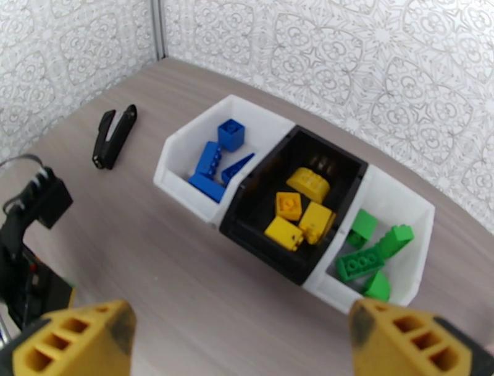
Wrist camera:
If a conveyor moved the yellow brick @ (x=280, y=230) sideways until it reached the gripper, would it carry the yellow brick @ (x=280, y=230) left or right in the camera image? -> left
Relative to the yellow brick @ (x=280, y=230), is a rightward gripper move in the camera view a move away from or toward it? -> toward
